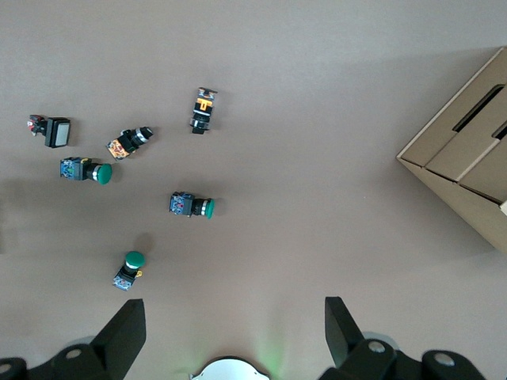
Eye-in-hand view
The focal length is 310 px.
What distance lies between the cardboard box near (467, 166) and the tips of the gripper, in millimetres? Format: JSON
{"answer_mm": 388}
